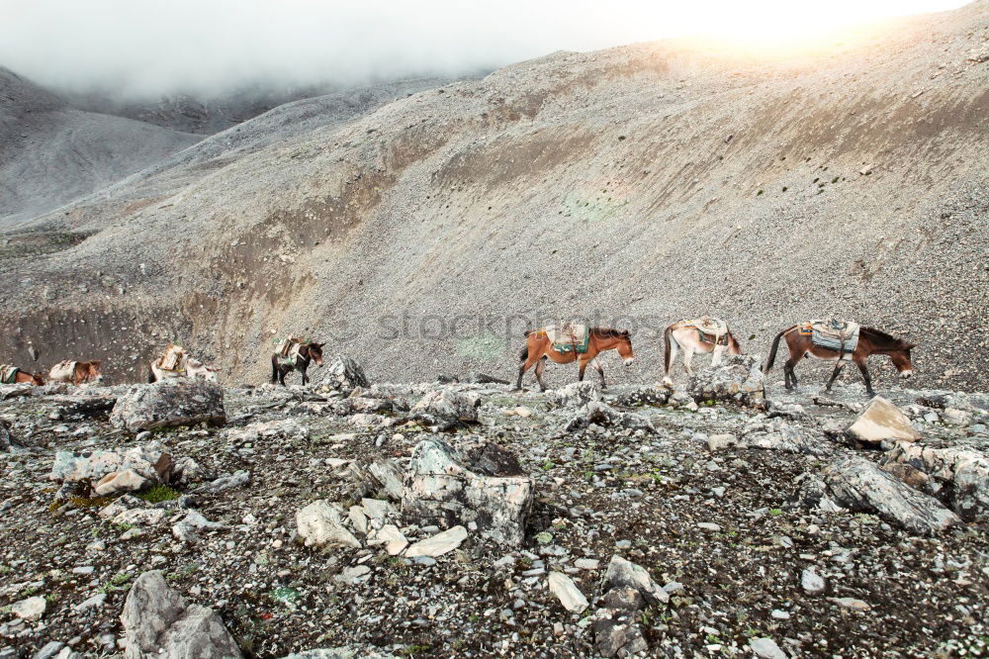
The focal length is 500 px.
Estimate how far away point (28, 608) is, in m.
4.211
